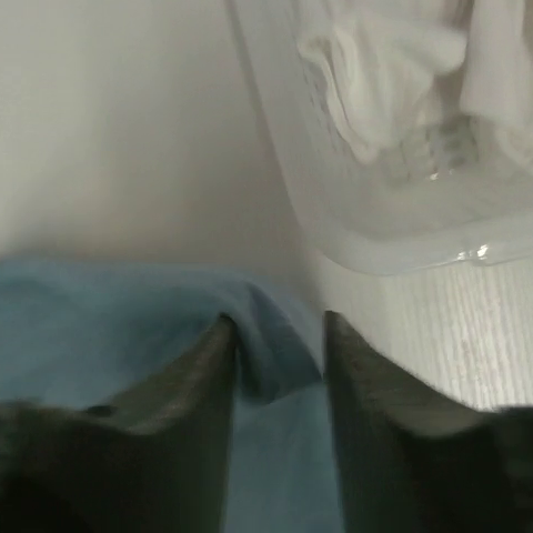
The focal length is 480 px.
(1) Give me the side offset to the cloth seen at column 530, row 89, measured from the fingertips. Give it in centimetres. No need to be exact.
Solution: Approximately 12 cm to the right.
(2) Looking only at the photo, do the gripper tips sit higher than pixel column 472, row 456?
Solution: Yes.
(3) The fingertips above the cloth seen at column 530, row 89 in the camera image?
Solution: No.
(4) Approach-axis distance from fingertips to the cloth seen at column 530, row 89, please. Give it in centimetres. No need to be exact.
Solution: Approx. 12 cm.
